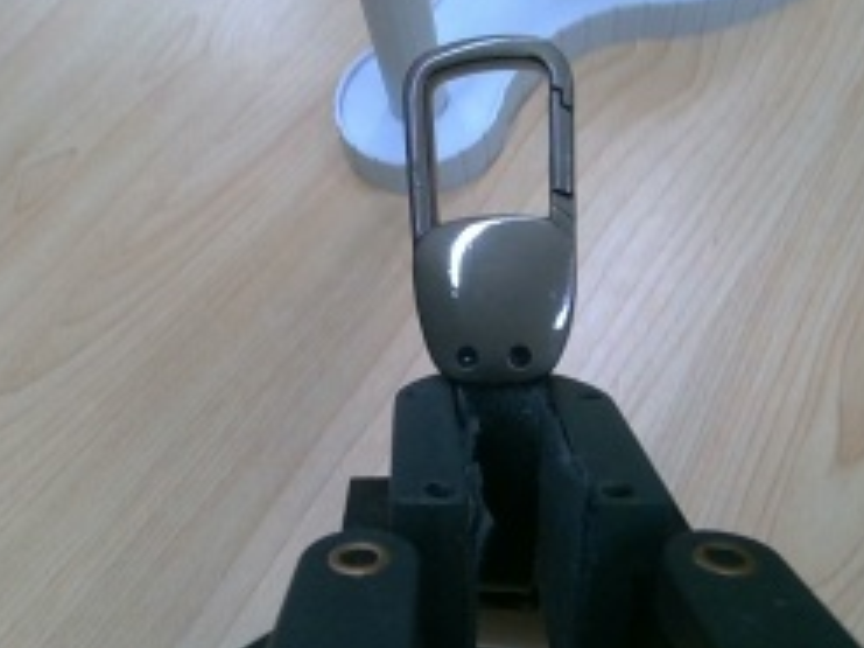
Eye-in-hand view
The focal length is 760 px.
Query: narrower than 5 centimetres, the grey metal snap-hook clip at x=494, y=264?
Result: yes
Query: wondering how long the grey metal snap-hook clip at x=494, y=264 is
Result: 5 centimetres
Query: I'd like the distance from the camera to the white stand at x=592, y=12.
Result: 26 centimetres
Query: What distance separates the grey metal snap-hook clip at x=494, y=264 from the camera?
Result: 11 centimetres
